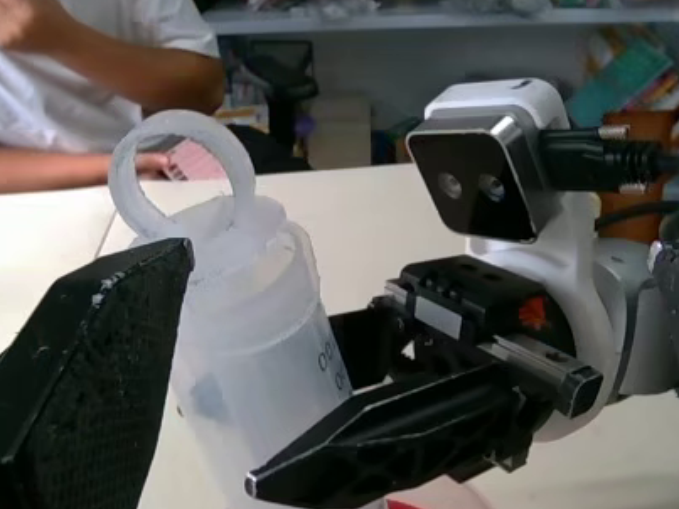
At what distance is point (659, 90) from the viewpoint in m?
1.420

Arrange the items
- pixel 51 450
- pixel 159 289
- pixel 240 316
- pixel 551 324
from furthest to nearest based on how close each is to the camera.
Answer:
pixel 551 324
pixel 240 316
pixel 159 289
pixel 51 450

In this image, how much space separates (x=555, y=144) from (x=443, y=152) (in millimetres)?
36

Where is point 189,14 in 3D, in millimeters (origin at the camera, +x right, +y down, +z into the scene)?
(-220, -353, 956)

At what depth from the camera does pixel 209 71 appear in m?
0.969

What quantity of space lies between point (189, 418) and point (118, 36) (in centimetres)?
85.2

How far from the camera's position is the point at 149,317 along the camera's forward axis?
0.087m

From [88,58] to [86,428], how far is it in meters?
0.839

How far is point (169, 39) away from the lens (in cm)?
94.2

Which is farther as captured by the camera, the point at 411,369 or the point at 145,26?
the point at 145,26

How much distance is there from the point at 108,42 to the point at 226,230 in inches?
30.37

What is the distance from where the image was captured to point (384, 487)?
16.5 cm

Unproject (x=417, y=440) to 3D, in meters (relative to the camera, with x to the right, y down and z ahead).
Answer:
(0.019, 0.045, 0.164)

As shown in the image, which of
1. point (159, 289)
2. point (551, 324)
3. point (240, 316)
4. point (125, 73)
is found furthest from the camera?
point (125, 73)

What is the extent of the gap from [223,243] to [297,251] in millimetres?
18

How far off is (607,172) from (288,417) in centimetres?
10.7

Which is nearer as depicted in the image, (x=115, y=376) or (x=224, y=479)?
(x=115, y=376)

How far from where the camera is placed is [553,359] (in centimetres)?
18.7

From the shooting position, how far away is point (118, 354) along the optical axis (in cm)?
7.7

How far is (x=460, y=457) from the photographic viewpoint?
178mm

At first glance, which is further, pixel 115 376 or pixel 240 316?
pixel 240 316

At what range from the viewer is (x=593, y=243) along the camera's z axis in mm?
225

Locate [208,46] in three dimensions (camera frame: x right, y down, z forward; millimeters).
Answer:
(-194, -309, 969)
